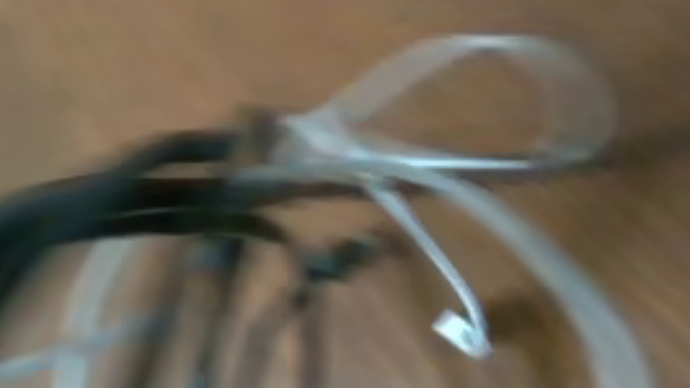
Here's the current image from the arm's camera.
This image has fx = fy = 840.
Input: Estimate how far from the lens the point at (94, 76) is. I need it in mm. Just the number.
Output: 383
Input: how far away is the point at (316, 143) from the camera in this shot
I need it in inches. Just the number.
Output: 12.8
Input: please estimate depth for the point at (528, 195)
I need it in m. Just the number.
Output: 0.289
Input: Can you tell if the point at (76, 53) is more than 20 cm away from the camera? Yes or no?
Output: Yes.
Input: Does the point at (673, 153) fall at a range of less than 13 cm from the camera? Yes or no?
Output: No.
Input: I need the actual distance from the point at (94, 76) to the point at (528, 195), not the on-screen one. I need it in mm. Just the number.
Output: 207
